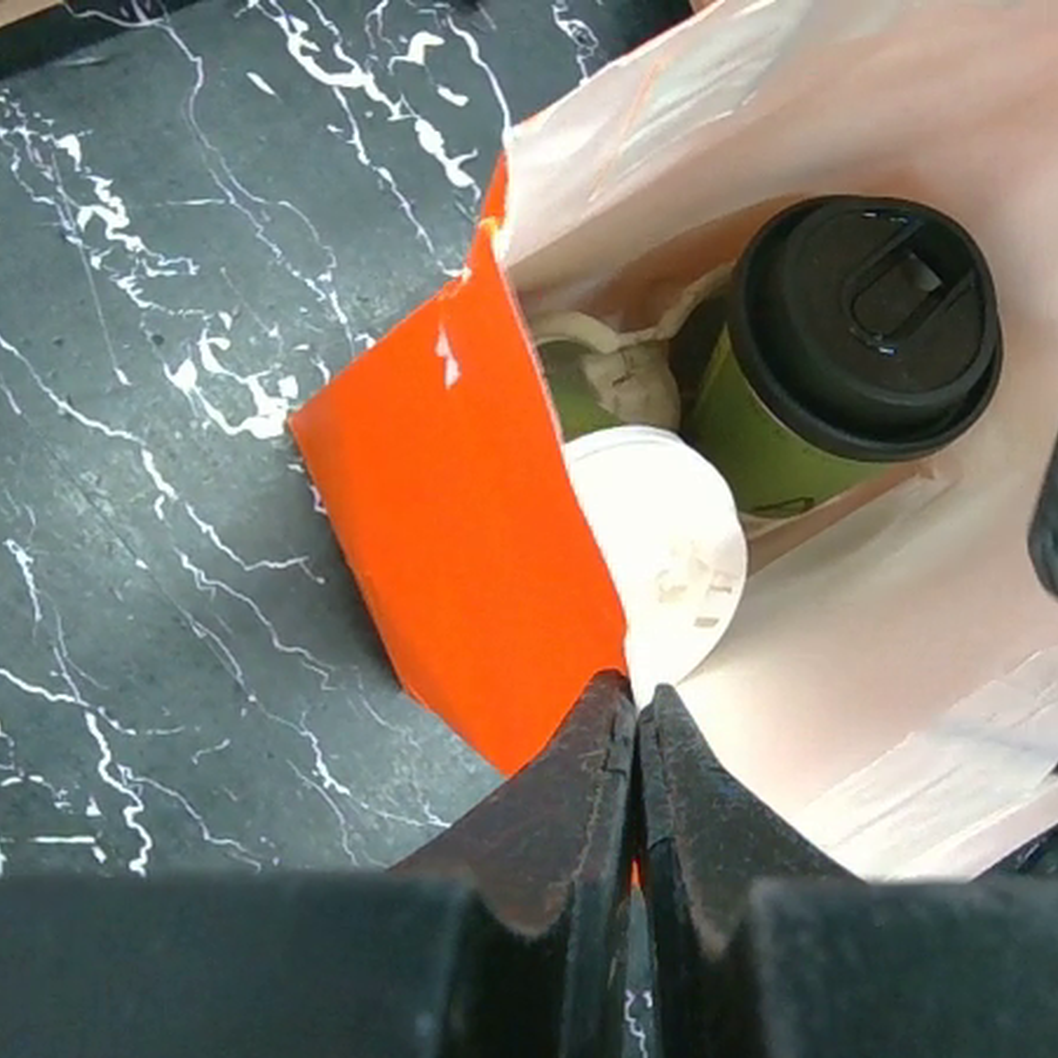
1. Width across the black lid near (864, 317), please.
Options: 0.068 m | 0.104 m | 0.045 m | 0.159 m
0.068 m
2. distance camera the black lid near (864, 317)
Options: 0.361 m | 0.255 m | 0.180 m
0.255 m
